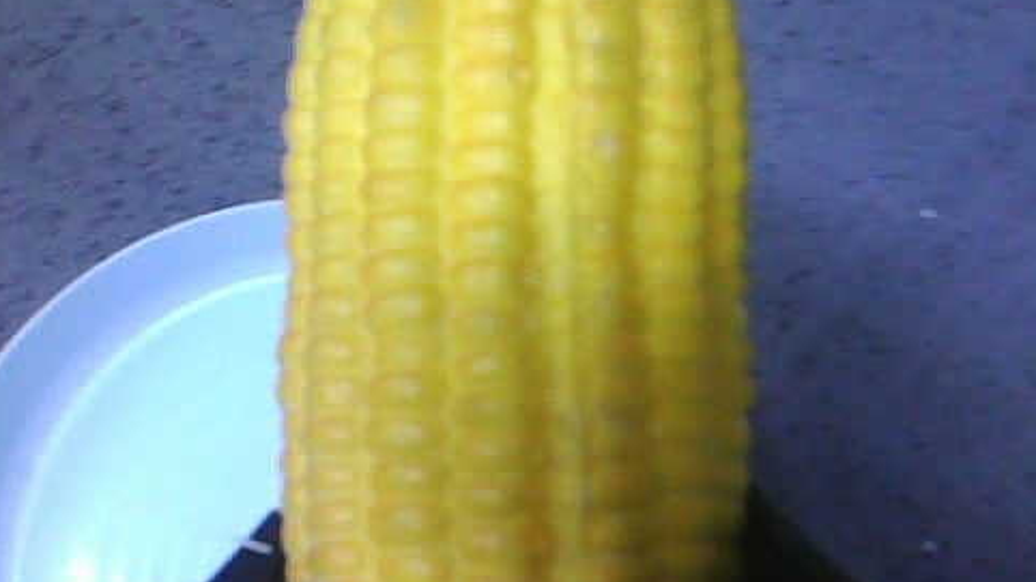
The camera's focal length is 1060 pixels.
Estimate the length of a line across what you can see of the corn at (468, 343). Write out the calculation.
Physical size: about 4.3 cm
Opposite edges: (282, 343), (746, 343)
Size in the image = 746 - 282 = 464 px
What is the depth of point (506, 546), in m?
0.086
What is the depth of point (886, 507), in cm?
25.5
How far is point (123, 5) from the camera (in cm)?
31.0
